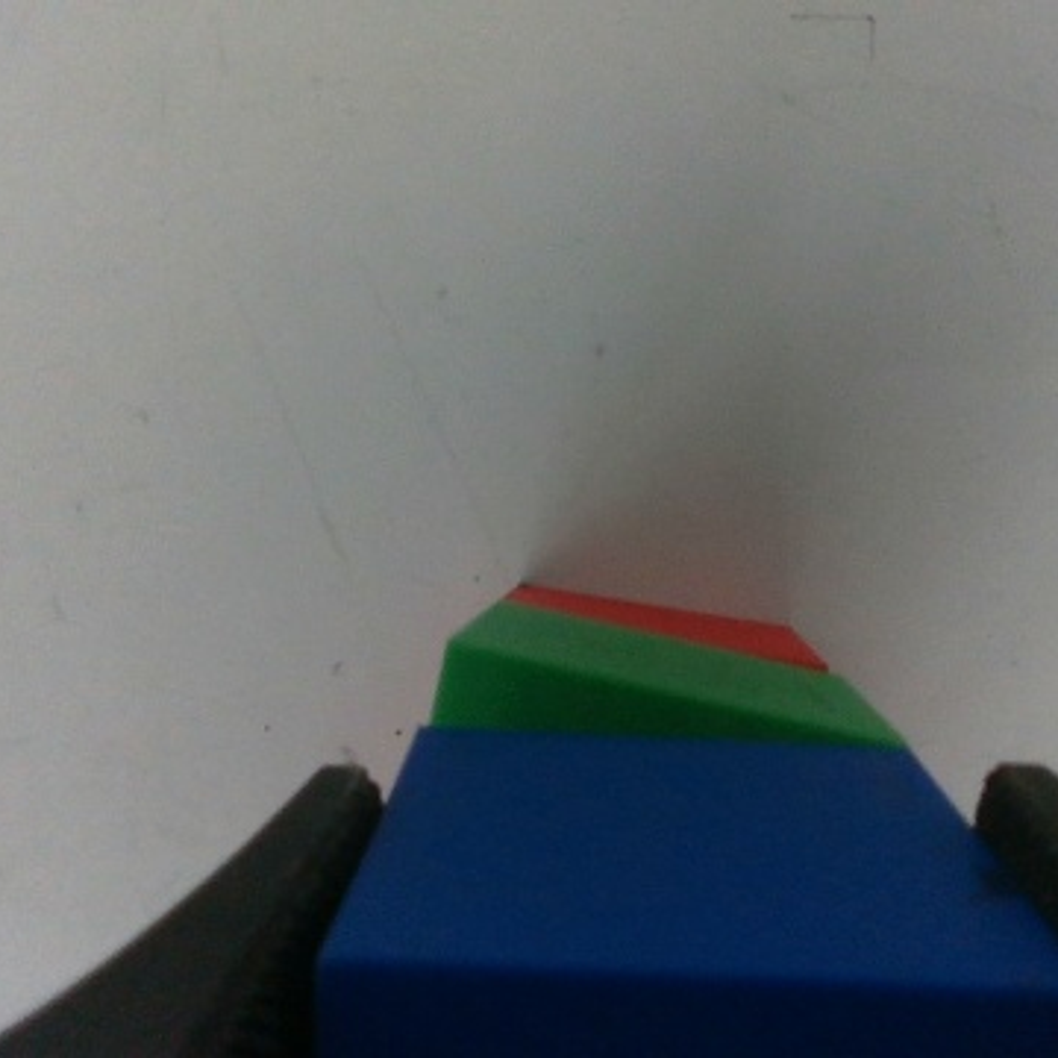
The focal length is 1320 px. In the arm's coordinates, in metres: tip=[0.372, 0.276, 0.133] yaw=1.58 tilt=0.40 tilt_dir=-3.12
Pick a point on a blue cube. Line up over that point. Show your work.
Blue cube: pixel (703, 900)
Where the gripper would land: (656, 894)
Offset right in the image: about 0.003 m
Offset up in the image: about 0.003 m
Image right, in the arm's axes = (cos(yaw), sin(yaw)) = (cos(1.58), sin(1.58)) = (-0.009, 1.000)
Image up, in the arm's axes = (-sin(yaw), cos(yaw)) = (-1.000, -0.009)
Move = offset right * image right + offset up * image up = 0.003 * (-0.009, 1.000) + 0.003 * (-1.000, -0.009) = (-0.003, 0.003) m
New position = tip + move = (0.372, 0.276) + (-0.003, 0.003) = (0.369, 0.279) m
Length of the move = sqrt((-0.003)^2 + 0.003^2) = 0.004 m
Already lined up (within 0.02 m)? 0.004 < 0.02, so yes
